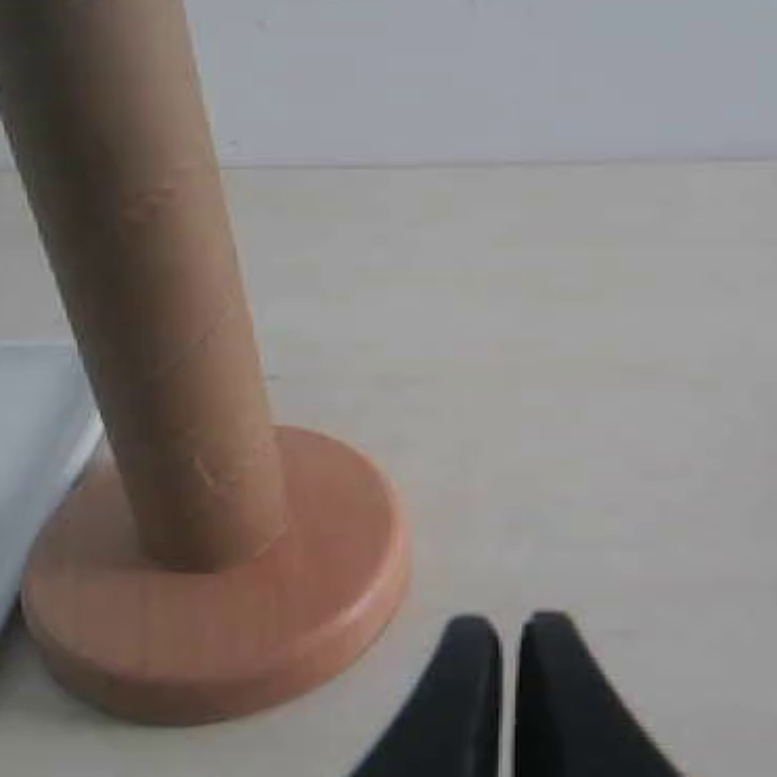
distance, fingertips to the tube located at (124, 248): 19.5 centimetres
